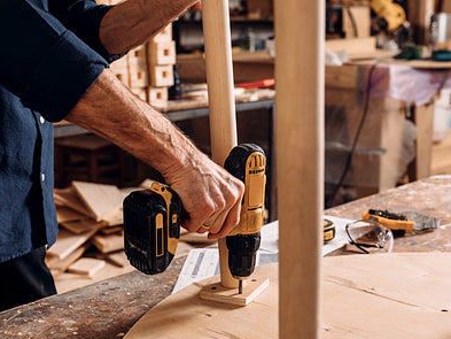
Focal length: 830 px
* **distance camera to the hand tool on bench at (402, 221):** 1.5 m
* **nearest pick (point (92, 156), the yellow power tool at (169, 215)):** The yellow power tool at (169, 215)
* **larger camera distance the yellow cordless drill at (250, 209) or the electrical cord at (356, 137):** The electrical cord
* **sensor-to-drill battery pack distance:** 1.1 m
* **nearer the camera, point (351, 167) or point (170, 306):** Point (170, 306)
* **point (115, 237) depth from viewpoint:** 2.3 m
